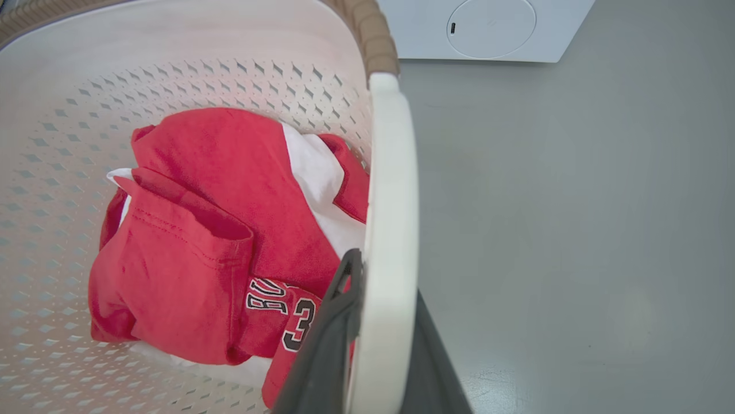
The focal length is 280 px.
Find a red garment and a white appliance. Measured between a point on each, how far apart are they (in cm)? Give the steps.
Red garment: at (215, 265), depth ~ 14.4 cm
White appliance: at (521, 30), depth ~ 33.7 cm
Offset in the image plane ~ 36.2 cm
Depth offset = 33.7 - 14.4 = 19.3 cm
Total distance = sqrt(offset in the image plane**2 + depth offset**2) = sqrt(36.2**2 + 19.3**2) = 41.0 cm
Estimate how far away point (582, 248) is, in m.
0.353
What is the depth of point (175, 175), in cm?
17.6
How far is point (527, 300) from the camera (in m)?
0.355
